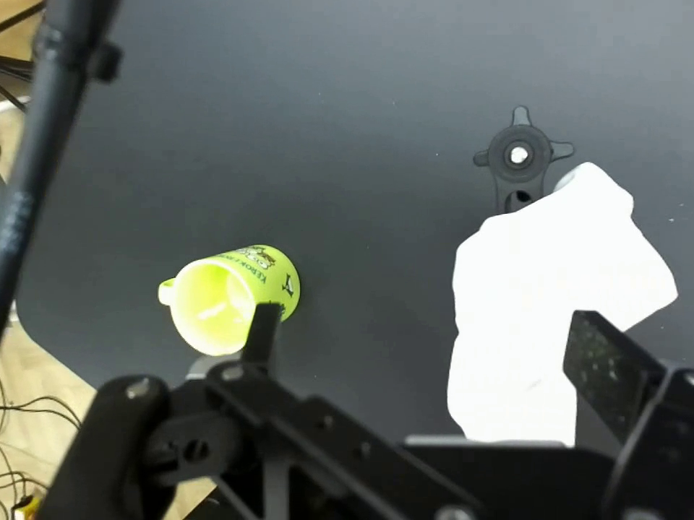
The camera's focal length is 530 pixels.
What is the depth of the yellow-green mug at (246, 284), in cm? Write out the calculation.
Physical size ≈ 12.2 cm
Edge pixels: (178, 330), (287, 258)
Size in pixels = √((287 - 178)² + (330 - 258)²) = 131 px
Depth = focal length × physical size / size in pixels = 530 × 12.2 / 131 = 49.4 cm
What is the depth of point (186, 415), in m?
0.111
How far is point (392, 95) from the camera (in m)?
0.466
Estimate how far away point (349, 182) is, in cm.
49.5
